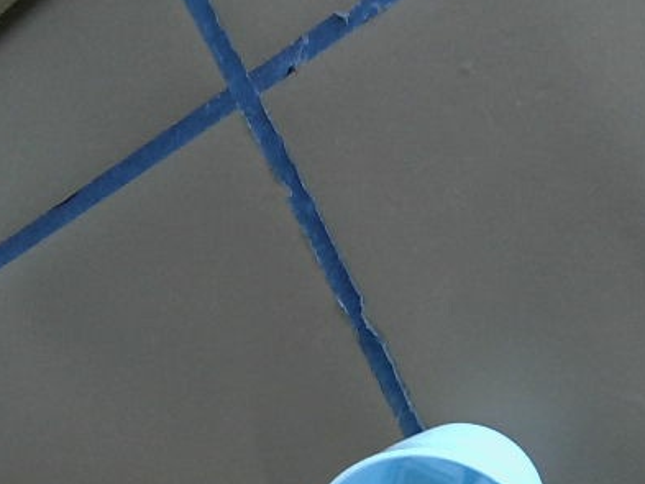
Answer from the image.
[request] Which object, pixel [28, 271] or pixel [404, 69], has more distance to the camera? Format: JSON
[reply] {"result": "pixel [28, 271]"}
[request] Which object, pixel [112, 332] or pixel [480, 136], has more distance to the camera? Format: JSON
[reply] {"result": "pixel [112, 332]"}
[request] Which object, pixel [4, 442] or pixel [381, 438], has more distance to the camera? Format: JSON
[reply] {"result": "pixel [4, 442]"}
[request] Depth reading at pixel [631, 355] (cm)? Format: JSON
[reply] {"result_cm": 26.4}
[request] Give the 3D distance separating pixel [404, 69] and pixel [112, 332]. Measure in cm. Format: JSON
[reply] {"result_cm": 16.7}
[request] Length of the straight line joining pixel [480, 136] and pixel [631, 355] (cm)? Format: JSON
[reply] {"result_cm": 9.5}
